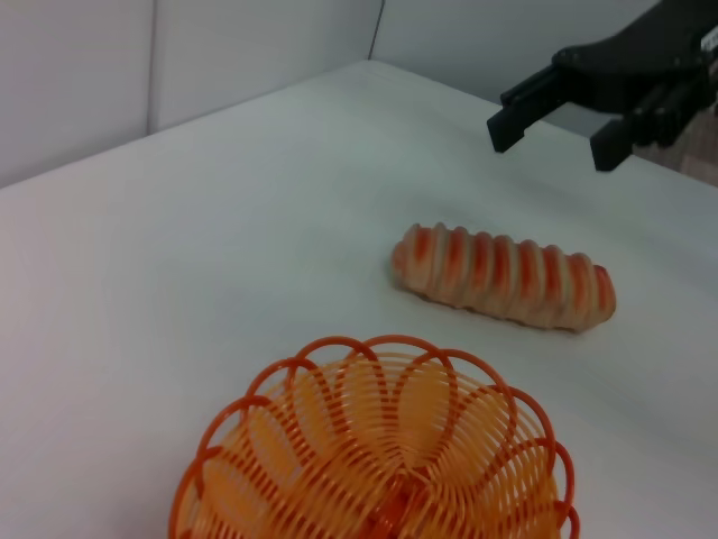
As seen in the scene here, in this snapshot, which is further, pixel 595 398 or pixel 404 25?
pixel 404 25

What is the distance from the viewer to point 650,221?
0.60m

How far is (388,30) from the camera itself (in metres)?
0.80

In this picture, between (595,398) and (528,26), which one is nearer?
(595,398)

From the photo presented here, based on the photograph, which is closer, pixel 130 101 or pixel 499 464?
pixel 499 464

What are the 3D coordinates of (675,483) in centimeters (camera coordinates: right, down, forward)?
(15.9, 10.4, 33.9)

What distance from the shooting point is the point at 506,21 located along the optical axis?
745 mm

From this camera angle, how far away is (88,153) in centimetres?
47.3

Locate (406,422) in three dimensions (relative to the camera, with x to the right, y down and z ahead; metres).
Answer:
(0.024, 0.066, 0.301)

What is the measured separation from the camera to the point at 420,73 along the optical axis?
80.7 centimetres

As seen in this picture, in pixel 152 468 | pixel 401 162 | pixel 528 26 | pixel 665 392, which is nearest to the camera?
pixel 152 468

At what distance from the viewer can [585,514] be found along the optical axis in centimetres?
30.9

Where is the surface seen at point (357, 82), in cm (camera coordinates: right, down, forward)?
(0.6, -20.3, 73.2)

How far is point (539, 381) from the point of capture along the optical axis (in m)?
0.38

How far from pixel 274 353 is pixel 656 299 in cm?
29.3

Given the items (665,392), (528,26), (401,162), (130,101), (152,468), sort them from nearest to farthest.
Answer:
(152,468) < (665,392) < (130,101) < (401,162) < (528,26)

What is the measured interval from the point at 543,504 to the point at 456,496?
0.04 metres

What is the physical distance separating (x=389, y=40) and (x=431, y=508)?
0.64 meters

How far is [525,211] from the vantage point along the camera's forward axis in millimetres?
563

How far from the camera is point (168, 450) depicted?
285 mm

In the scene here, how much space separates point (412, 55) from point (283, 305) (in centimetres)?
50.9

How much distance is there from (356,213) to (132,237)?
160mm

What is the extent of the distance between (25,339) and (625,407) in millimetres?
310
